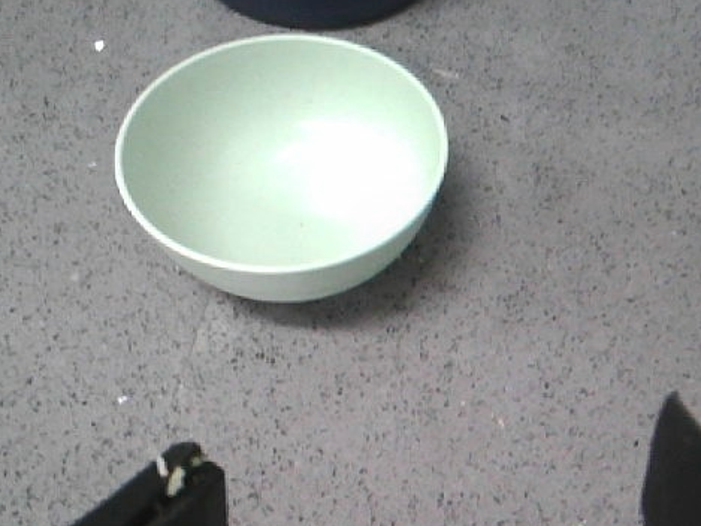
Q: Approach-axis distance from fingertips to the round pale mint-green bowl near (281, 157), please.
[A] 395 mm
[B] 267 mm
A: [B]
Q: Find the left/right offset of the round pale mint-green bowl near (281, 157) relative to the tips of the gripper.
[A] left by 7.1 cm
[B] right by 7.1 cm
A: [A]
